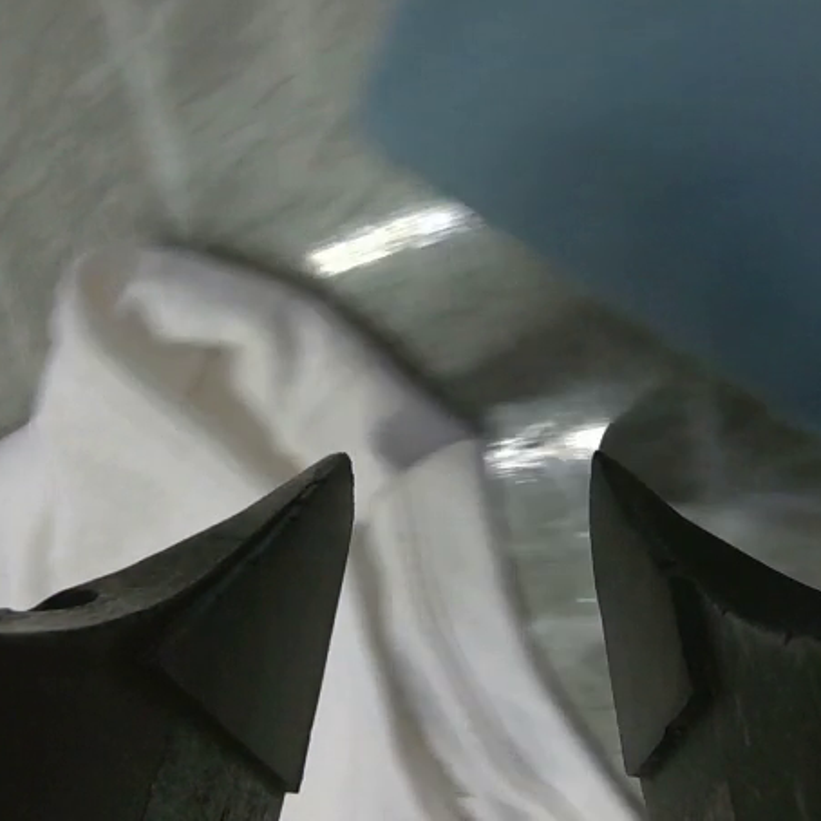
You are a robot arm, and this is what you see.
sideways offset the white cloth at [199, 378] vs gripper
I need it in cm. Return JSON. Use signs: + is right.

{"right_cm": -6.5}

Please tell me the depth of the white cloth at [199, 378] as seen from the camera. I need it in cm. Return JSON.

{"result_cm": 16.8}

